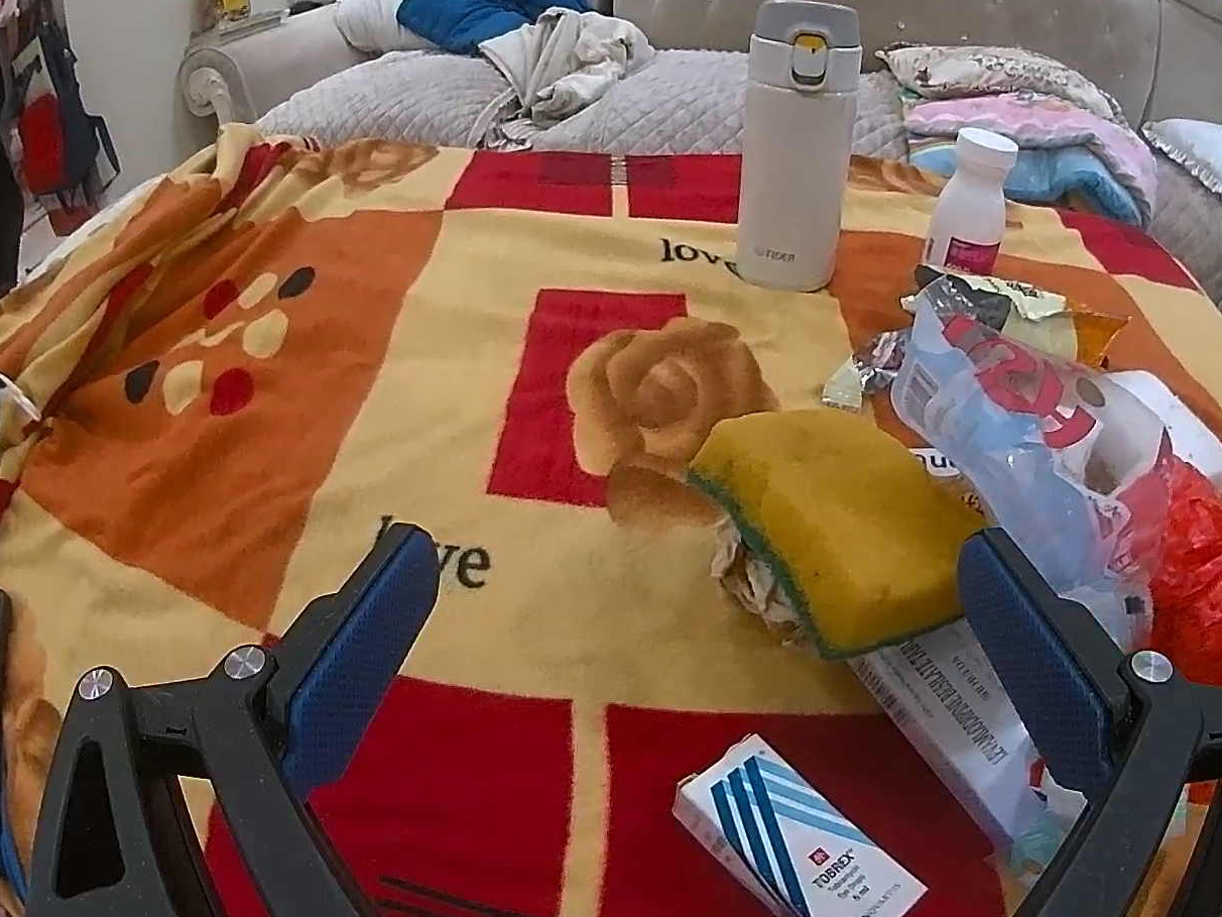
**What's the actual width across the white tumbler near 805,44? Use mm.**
60 millimetres

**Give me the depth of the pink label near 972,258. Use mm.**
363 millimetres

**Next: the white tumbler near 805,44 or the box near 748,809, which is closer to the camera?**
the box

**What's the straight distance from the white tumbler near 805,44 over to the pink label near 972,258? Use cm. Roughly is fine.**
17 centimetres

